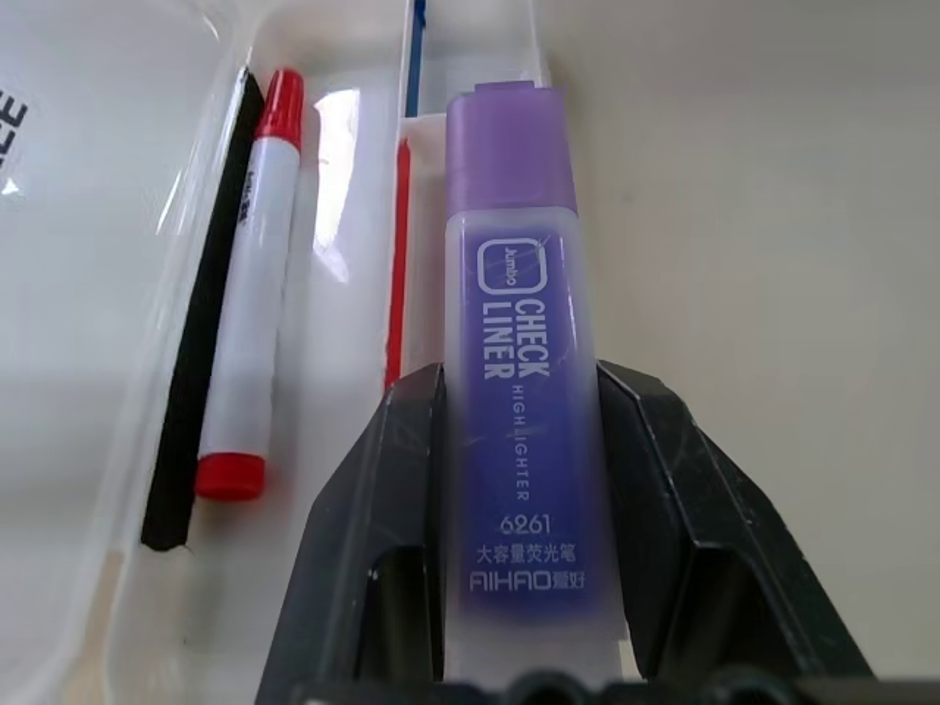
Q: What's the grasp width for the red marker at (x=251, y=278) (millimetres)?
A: 13
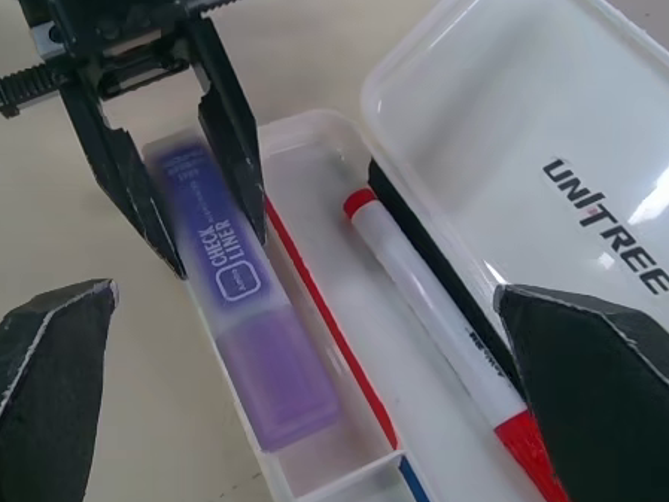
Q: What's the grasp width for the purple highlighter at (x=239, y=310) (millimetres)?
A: 25
